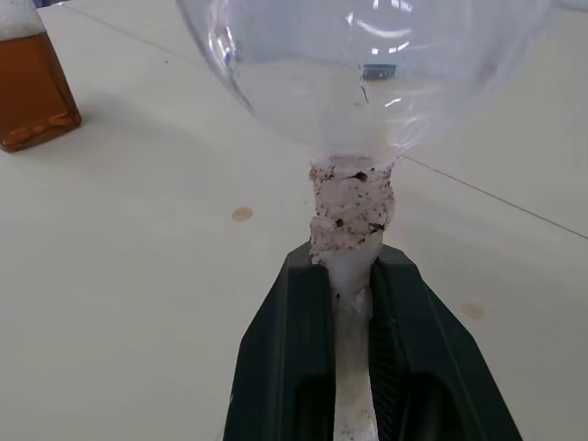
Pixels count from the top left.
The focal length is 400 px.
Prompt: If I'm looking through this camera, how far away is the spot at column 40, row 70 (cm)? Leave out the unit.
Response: 24.4

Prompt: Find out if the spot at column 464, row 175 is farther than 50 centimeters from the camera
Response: Nope

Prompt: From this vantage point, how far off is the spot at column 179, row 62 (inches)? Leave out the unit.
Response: 14.3

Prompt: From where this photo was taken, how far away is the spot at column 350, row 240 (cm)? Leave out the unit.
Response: 7.3

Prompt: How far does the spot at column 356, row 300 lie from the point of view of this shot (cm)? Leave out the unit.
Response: 7.7

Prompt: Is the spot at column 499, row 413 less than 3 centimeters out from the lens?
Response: Nope

